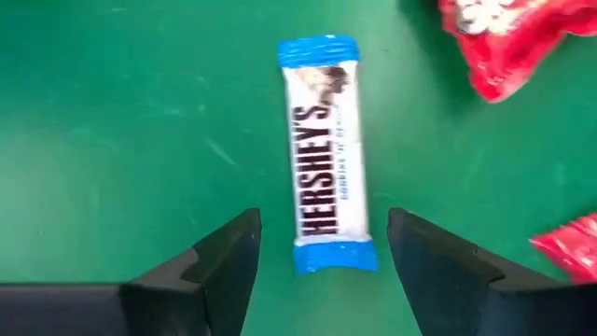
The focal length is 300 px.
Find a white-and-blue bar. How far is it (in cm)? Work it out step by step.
Position in the image: (326, 153)
Opposite edges: (318, 37), (336, 266)
Span in the image = √((336 - 318)² + (266 - 37)²) = 230 px
Actual span ≈ 9.6 cm
Depth = focal length · actual span / span in the image = 300 · 9.6 / 230 = 12.5 cm
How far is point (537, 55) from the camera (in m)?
0.117
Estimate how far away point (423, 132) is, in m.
0.129
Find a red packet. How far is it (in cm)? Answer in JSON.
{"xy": [508, 42], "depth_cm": 11.5}
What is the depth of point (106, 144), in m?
0.128
